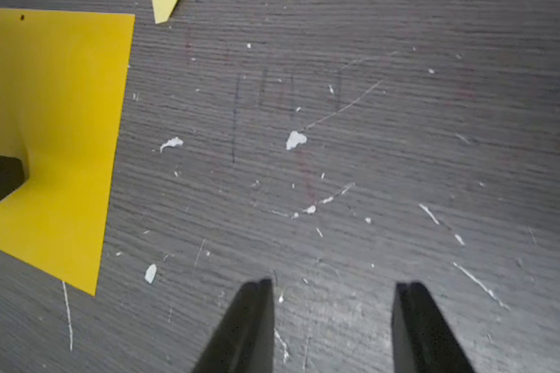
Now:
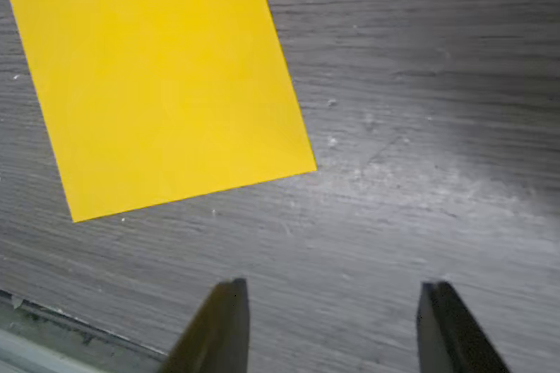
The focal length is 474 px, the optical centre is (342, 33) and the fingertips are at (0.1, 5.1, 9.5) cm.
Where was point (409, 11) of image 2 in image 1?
[548, 341]
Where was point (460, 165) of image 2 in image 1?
out of view
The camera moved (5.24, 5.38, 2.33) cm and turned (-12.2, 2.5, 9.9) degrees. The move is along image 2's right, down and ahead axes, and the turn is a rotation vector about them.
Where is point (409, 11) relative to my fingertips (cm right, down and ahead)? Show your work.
Match in image 1: (548, 341)
Lens distortion: small, but non-square pixels can throw off triangulation
Depth by eye ≈ 15.2 cm
Right of the camera = (x − centre x) × depth / focal length = (409 − 342) × 15.2 / 474 = 2.1 cm
Down from the camera = (y − centre y) × depth / focal length = (11 − 33) × 15.2 / 474 = -0.7 cm
Offset = (right, down, depth) − fingertips = (2.1, -0.7, 15.2) − (0.1, 5.1, 9.5) = (2.0, -5.8, 5.7) cm
If I closed now, would that point be between the fingertips? no
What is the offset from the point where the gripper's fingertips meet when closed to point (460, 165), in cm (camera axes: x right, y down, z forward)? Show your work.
Match in image 1: out of view, so can't triangulate
Depth by eye ≈ 15.1 cm
Right of the camera ≈ 3.8 cm
Down from the camera ≈ 3.9 cm
Offset = (right, down, depth) − fingertips = (3.8, 3.9, 15.1) − (0.1, 5.1, 9.5) = (3.7, -1.2, 5.6) cm
If I closed now, would that point be between the fingertips? no
